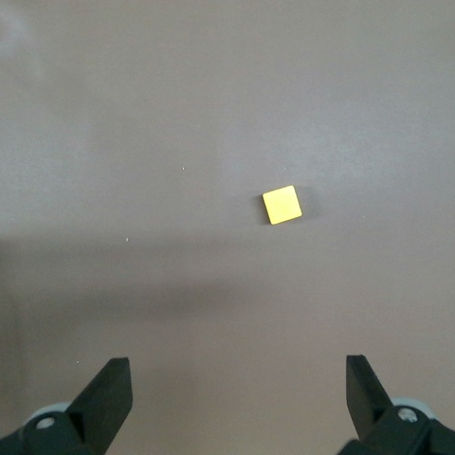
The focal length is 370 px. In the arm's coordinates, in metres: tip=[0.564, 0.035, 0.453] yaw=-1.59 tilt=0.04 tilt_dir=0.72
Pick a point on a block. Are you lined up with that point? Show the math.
Block: pixel (282, 205)
Going straight down, the gripper lands at: (261, 240)
Gap right in the image ~ 0.034 m
Gap up in the image ~ 0.060 m
Image right, in the arm's axes = (cos(yaw), sin(yaw)) = (cos(-1.59), sin(-1.59)) = (-0.019, -1.000)
Image up, in the arm's axes = (-sin(yaw), cos(yaw)) = (1.000, -0.019)
Move = gap right * image right + gap up * image up = 0.034 * (-0.019, -1.000) + 0.060 * (1.000, -0.019) = (0.059, -0.035) m
Target = tip + move = (0.564, 0.035) + (0.059, -0.035) = (0.623, 0.000) m
Length of the move = sqrt(0.059**2 + (-0.035)**2) = 0.069 m
Lined up (within 0.02 m)? 0.069 >= 0.02, so no
